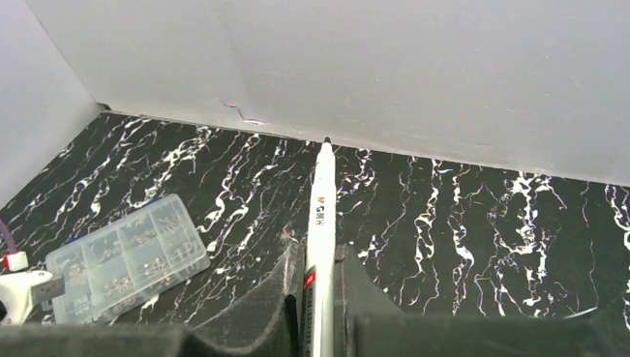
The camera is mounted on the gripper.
**Checking: how far is the spot at pixel 40,291 from my camera right now?**
46.7 cm.

**Does the spot at pixel 86,39 lie farther from the camera than the spot at pixel 424,141? Answer yes or no.**
Yes.

**Would the spot at pixel 524,309 be farther from the viewpoint than the spot at pixel 261,63? Answer yes or no.**
No.

**Does the spot at pixel 353,62 appear deeper in the image than the spot at pixel 450,268? Answer yes or no.**
Yes.

**Estimate, in the real 3D scene, the distance from the spot at pixel 424,141 to the spot at pixel 86,39.**
66.0 cm.

**How long would a straight line from the spot at pixel 353,62 to the spot at pixel 524,309 be?**
41.9 cm.

**how far is the spot at pixel 261,63 from the spot at pixel 40,291 in real life**
45.5 cm.

